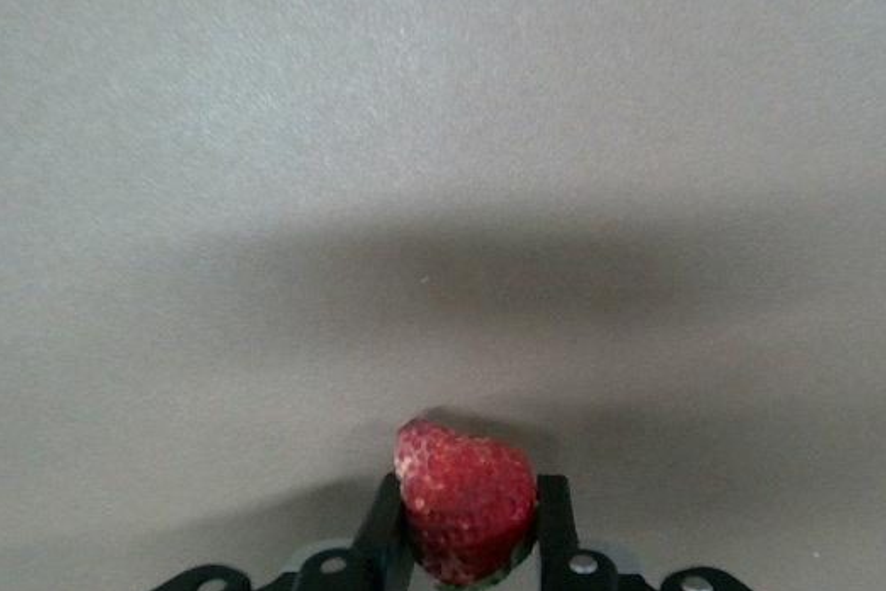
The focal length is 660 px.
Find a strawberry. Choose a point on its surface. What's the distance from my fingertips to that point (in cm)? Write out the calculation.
Where the fingertips would meet: at (473, 514), depth ≈ 16.4 cm
Strawberry: at (464, 501), depth ≈ 13.6 cm
Ahead = object depth - fingertip depth = 13.6 - 16.4 = -2.8 cm
Right of the fingertips ≈ 0.0 cm
Down from the fingertips ≈ -1.3 cm
Total distance = sqrt(ahead^2 + right^2 + down^2) = sqrt((-2.8)^2 + 0.0^2 + (-1.3)^2) = 3.1 cm
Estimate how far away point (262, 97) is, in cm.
14.3
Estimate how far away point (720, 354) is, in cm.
16.3
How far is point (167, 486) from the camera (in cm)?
15.4
